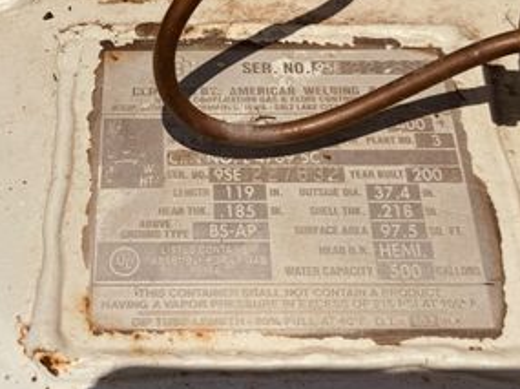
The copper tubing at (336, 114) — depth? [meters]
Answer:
The copper tubing at (336, 114) sits about 0.433 m away.
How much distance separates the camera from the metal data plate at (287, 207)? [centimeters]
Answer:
Close to 43.9 cm.
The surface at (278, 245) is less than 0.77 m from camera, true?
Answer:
Yes
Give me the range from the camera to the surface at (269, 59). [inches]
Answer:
Its depth is about 19.0 in.
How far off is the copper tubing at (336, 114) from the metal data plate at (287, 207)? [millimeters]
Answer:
My estimate is 35 mm.
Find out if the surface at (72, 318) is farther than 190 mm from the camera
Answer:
Yes
